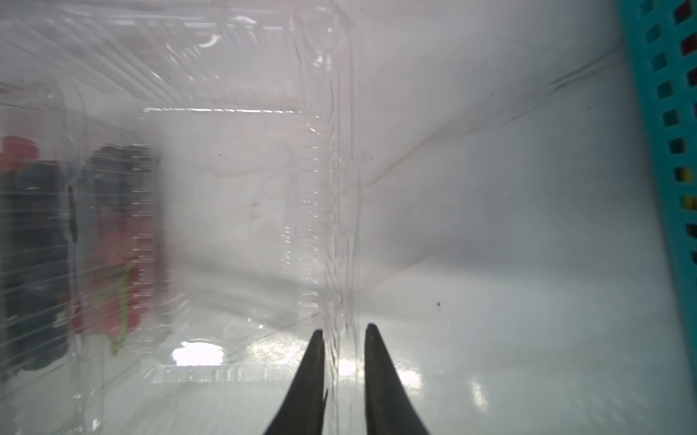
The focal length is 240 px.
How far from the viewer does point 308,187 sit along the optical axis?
0.148m

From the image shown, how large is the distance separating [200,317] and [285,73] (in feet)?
0.519

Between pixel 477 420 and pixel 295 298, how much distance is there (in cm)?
12.0

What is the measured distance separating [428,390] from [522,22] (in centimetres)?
19.3

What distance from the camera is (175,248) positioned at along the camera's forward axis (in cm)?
16.5

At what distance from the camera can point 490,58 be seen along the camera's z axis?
12.9 centimetres

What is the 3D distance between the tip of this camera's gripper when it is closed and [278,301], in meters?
0.071

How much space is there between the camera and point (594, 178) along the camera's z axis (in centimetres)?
12.1

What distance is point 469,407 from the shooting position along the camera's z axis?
5.33 inches

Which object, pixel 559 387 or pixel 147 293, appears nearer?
pixel 559 387

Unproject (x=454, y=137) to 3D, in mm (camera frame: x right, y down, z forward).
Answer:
(62, -37, 133)

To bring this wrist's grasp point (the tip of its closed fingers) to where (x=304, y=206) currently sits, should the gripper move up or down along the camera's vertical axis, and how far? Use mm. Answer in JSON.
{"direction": "up", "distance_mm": 53}

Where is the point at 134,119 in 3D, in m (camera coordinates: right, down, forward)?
(-0.143, -0.058, 0.169)

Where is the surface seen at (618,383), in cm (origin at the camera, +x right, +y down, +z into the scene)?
(13.8, 8.1, 12.1)

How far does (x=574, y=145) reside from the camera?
0.402ft

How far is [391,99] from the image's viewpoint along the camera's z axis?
0.139 m

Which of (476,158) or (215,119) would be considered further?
(215,119)

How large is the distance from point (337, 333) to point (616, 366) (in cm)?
14.1

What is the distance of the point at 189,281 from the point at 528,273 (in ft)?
0.670

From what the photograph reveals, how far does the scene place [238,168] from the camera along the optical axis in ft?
0.511

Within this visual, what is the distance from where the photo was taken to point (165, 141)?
0.541 ft

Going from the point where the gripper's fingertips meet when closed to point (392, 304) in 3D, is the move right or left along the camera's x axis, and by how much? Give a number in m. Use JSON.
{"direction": "right", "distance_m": 0.030}

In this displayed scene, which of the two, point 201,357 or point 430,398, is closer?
point 430,398

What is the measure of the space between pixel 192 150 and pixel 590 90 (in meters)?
0.226

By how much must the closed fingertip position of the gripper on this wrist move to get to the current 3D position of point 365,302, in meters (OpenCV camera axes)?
(0.014, 0.001, 0.050)
